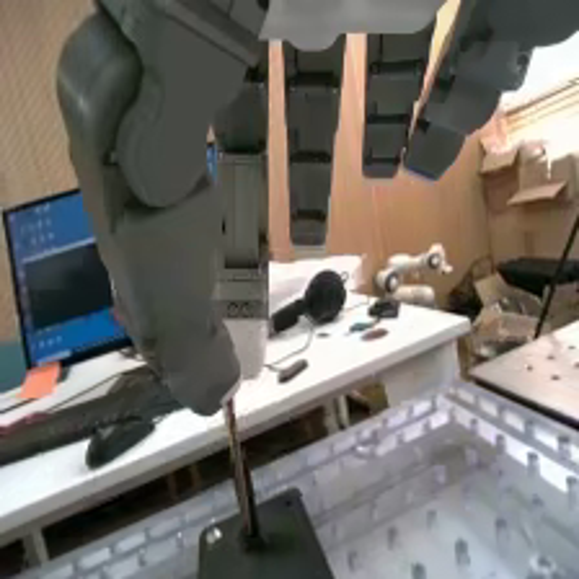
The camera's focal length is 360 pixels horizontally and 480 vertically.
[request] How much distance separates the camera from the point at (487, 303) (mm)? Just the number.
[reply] 2357
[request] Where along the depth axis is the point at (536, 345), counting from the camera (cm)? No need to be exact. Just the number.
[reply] 35
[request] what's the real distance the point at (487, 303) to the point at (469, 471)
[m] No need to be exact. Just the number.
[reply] 2.44
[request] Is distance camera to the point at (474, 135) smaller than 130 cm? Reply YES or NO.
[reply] NO.
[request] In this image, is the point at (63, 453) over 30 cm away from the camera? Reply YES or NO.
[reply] YES.
